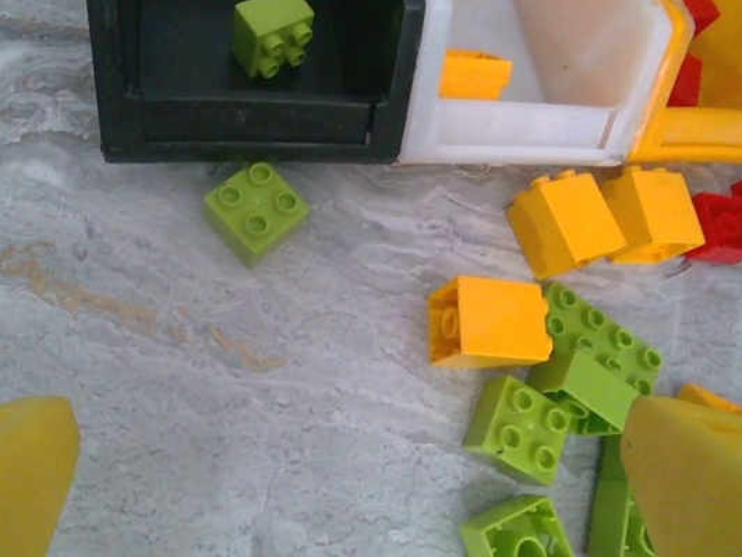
Prompt: Imagine looking back at the camera from the far side of the scene. Would the orange-yellow brick @ (484, 323) be on your right or left compared to the red lego @ (727, 218)?
Response: Right

Prompt: If you stood beside the camera facing the same way as the lens, which side is the orange-yellow lego @ (565, 228) on, right or left?
Response: Right

Prompt: Which direction, right or left, would the orange-yellow brick @ (484, 323) travel in this view if relocated farther from the gripper on the same side?
Response: Right

Prompt: Would you be wrong to say the orange-yellow lego @ (565, 228) is in neither the centre nor the right of the picture?
Response: Yes

Prompt: A horizontal line sweeps down the photo from the top edge. Which of the orange-yellow brick @ (484, 323) or the orange-yellow lego @ (565, 228) does it touch first?
Response: The orange-yellow lego

